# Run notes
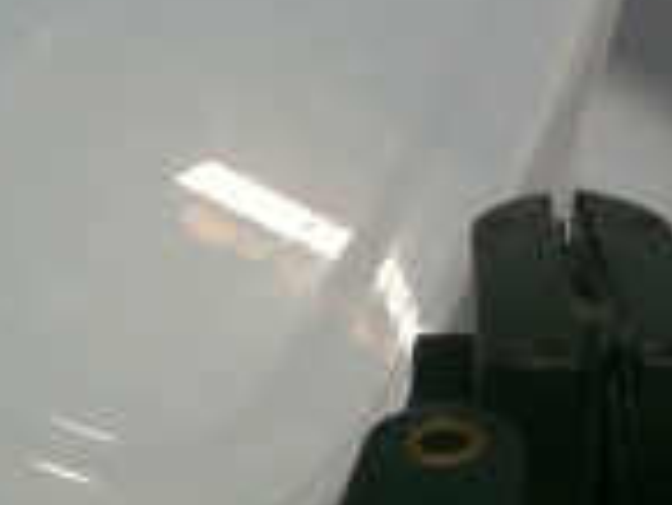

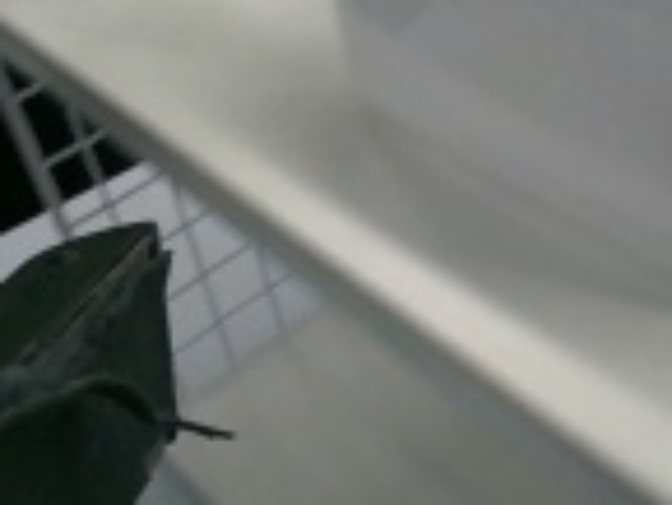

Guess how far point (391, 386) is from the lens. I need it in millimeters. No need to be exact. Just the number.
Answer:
409
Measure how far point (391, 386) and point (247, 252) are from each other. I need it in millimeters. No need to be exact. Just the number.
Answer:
131
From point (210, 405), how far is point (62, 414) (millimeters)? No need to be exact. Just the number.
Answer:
347
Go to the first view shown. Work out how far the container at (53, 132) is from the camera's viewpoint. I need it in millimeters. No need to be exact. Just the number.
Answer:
195
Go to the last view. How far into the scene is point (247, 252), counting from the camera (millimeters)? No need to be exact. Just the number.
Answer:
508
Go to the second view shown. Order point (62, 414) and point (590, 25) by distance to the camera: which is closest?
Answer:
point (62, 414)
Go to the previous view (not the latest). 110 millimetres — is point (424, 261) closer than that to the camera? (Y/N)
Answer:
N
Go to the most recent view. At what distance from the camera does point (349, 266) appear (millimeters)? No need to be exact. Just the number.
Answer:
179
